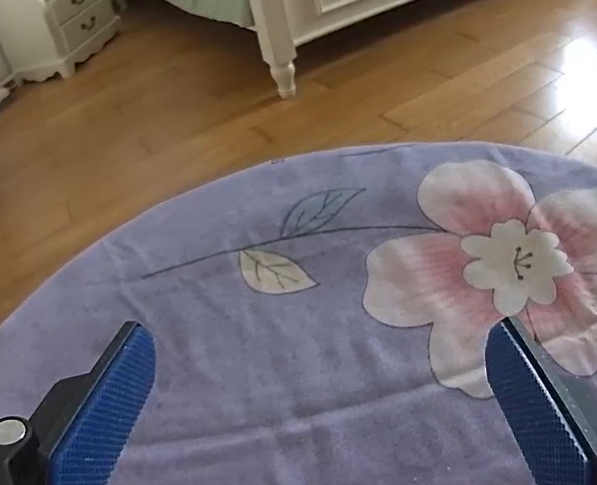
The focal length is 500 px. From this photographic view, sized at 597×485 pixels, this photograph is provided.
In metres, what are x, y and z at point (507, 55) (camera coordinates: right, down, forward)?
(0.720, -0.635, 1.514)

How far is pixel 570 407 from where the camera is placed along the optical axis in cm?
7.8

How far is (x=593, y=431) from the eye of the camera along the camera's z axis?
2.83 inches

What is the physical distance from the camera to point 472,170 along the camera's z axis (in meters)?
0.311

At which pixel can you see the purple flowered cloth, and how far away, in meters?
(393, 473), 0.198 meters

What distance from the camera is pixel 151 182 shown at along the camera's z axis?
4.472ft

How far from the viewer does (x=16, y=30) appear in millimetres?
2036

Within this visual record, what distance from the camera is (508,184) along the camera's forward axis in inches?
11.62

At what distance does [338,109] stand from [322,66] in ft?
1.055

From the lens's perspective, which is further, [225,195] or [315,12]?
[315,12]

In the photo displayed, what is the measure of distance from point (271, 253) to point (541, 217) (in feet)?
0.539

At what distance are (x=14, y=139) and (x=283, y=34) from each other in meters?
1.229

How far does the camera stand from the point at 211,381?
0.247 meters

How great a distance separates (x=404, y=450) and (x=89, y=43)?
259.9 centimetres

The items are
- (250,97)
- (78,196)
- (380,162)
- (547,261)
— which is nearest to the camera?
(547,261)

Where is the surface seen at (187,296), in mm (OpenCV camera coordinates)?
(-65, 32, 285)

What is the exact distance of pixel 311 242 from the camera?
0.976ft

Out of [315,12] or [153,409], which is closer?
[153,409]
